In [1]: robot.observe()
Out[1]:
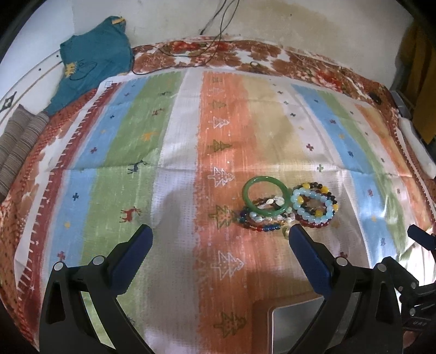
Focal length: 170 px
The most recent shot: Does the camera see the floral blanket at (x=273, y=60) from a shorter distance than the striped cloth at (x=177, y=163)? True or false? false
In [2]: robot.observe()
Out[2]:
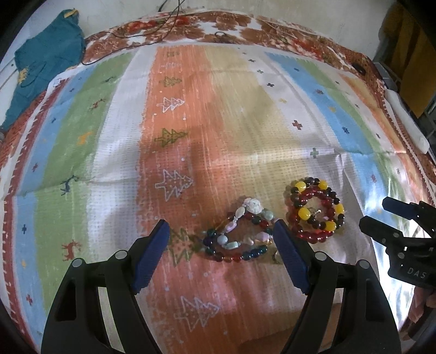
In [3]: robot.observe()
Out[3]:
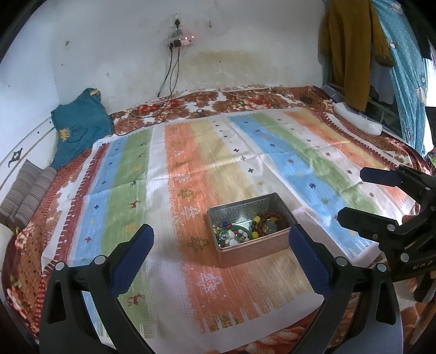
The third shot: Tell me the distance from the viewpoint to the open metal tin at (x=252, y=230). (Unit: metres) around 0.317 m
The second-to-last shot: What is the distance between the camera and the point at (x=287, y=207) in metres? around 0.179 m
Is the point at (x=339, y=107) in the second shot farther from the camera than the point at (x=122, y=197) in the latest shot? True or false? false
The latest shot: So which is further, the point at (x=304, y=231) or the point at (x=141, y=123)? the point at (x=141, y=123)
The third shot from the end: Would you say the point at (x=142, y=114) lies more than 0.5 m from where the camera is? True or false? false
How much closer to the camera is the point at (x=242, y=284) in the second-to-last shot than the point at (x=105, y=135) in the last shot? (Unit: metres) 0.585 m
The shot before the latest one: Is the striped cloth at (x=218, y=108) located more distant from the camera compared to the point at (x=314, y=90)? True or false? false
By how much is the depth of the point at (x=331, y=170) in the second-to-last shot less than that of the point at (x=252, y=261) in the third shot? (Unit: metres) 0.065 m
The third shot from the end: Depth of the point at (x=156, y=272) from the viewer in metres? around 0.176 m
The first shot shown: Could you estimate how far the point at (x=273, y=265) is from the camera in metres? around 0.199 m
